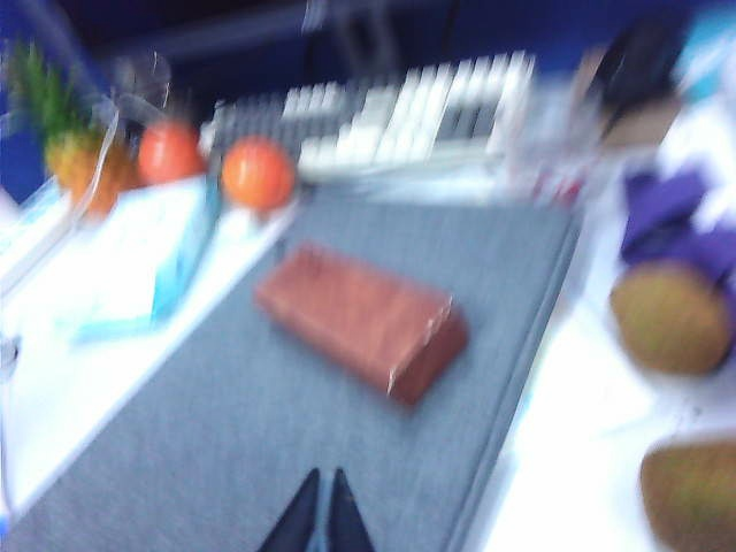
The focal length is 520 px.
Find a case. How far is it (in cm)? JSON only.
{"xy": [362, 317], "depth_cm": 32.5}
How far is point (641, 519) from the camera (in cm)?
25.5
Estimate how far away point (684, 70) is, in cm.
45.7
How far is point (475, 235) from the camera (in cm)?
39.8
